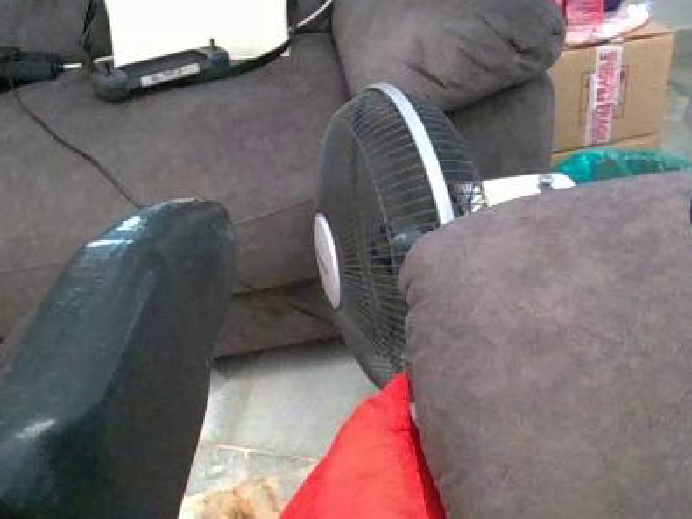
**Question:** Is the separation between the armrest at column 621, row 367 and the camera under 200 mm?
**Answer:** No.

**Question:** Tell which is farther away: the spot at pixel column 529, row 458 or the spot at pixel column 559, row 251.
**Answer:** The spot at pixel column 559, row 251.

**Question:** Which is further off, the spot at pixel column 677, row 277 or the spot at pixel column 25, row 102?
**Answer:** The spot at pixel column 25, row 102.

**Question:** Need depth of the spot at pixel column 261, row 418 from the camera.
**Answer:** About 1142 mm.

